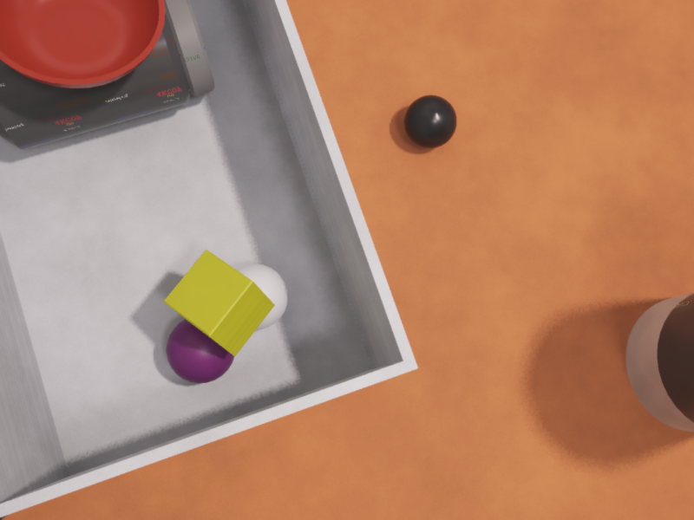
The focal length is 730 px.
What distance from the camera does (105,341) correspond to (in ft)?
1.445

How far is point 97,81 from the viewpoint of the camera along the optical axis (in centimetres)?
35.7

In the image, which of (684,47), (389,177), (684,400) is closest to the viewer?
(684,400)

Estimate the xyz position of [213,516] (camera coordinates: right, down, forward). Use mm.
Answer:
(-79, 153, 431)

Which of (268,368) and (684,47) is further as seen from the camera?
(684,47)

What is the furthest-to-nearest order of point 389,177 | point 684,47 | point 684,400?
point 684,47 → point 389,177 → point 684,400

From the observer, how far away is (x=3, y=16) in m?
0.374

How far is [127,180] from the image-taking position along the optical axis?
46.0 cm

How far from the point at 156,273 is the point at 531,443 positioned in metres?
0.258

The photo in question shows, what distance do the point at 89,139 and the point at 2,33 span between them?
0.101m

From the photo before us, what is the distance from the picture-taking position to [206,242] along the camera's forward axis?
457 millimetres

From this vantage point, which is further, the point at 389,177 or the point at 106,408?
the point at 389,177

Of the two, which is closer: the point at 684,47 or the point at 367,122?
the point at 367,122

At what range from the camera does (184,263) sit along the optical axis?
0.454 metres

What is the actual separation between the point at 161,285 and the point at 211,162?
8.5 centimetres

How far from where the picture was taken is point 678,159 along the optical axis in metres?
0.501

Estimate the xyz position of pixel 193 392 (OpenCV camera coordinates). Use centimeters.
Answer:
(-9.3, 8.0, 44.0)

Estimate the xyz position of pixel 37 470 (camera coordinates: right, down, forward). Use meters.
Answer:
(-0.161, 0.109, 0.377)

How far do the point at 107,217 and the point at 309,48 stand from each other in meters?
0.174

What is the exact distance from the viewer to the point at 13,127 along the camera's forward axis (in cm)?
40.6

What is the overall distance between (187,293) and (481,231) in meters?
0.202

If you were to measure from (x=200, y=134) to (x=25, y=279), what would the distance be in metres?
0.140

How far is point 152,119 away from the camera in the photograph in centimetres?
46.8
